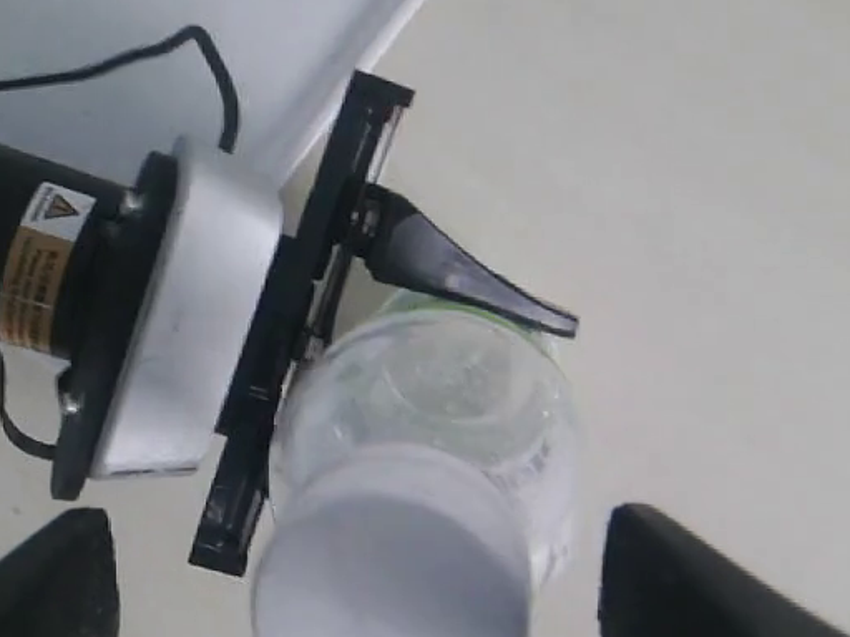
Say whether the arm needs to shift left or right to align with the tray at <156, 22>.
left
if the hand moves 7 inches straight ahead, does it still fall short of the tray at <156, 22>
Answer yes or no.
yes
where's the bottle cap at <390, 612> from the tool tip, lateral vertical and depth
right 0.1 inches, down 0.0 inches, back 0.3 inches
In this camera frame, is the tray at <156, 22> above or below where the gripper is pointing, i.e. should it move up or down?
up
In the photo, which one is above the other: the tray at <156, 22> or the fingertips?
the tray at <156, 22>
